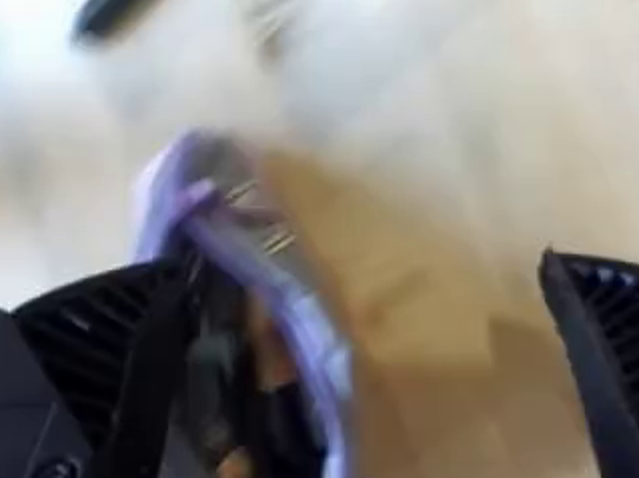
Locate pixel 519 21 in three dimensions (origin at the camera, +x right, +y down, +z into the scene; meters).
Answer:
(0.123, -0.134, 0.439)

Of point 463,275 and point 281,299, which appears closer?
point 281,299

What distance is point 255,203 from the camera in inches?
15.29

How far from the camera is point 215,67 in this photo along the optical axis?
17.53 inches

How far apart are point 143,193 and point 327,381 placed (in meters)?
0.172

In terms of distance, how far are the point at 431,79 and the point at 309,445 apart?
22.4 cm

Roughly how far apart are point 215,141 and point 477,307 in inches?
7.00

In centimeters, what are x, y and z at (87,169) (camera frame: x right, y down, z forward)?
(-13.7, -4.2, 44.4)

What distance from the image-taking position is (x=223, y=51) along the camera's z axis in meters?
0.446

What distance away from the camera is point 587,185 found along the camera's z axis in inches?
16.94

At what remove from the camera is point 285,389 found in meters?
0.394

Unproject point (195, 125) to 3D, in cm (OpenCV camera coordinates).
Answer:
(-7.4, -6.9, 44.3)

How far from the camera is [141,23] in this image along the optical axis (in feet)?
1.474

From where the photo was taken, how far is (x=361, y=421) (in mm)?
424

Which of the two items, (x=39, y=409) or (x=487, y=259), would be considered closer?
(x=39, y=409)

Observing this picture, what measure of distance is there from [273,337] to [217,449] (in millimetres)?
65

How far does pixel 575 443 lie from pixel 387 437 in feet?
0.358

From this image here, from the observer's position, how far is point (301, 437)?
15.31 inches

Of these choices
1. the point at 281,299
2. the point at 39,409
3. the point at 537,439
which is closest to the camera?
the point at 39,409

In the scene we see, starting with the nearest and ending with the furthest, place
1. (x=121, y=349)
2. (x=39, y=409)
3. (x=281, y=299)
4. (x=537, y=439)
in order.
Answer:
(x=39, y=409), (x=121, y=349), (x=281, y=299), (x=537, y=439)

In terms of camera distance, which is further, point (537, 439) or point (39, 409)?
point (537, 439)

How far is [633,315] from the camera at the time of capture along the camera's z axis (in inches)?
5.88

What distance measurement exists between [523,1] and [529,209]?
129 mm
